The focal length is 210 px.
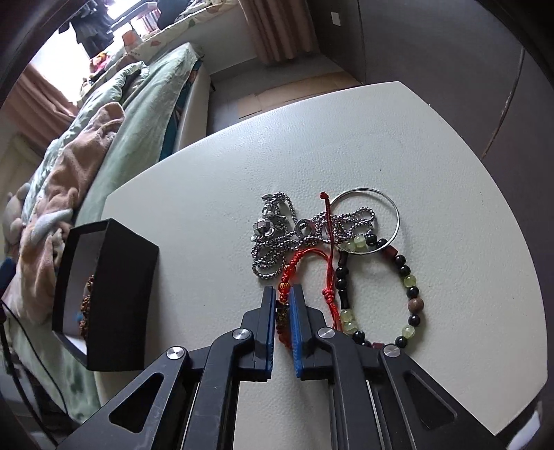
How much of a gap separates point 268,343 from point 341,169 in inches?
5.13

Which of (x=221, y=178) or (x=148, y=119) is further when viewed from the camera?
(x=148, y=119)

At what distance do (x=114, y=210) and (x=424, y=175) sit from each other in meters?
0.34

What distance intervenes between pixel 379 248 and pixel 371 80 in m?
1.05

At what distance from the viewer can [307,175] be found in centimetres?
15.7

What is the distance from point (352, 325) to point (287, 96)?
1142 mm

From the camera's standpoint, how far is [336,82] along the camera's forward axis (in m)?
0.90

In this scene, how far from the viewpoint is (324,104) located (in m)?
0.19

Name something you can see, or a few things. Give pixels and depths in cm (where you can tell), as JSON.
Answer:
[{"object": "silver bangle", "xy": [395, 211]}, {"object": "silver chain", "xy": [277, 242]}, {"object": "white table", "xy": [208, 208], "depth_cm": 17.1}, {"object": "red cord bracelet", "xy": [294, 263]}]

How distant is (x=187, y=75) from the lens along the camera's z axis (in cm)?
68.7

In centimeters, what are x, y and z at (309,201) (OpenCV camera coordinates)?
(2.1, -2.6, 14.8)

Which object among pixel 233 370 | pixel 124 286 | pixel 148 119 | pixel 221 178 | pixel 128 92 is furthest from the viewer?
pixel 128 92

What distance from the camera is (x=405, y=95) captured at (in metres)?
0.16

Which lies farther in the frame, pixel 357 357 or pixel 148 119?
pixel 148 119

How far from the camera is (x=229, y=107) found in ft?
3.39

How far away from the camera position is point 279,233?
0.14 m

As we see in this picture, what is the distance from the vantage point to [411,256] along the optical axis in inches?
4.50

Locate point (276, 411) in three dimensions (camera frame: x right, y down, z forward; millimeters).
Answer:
(-2, 106, 99)
